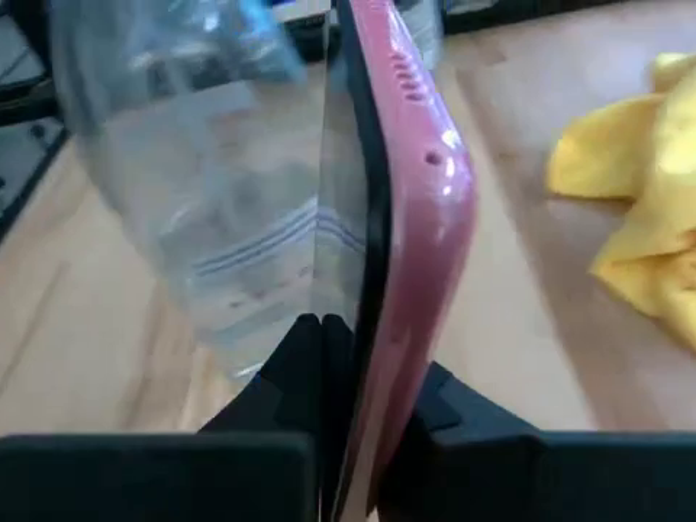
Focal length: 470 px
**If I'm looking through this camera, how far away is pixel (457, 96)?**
39.4 cm

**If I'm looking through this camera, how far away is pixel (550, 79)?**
38.9 cm

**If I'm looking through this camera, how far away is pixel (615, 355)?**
22.6 cm

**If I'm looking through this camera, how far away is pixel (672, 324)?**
22.6 cm

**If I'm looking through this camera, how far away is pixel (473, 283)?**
26.5 cm

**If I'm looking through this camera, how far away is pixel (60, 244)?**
34.5 cm

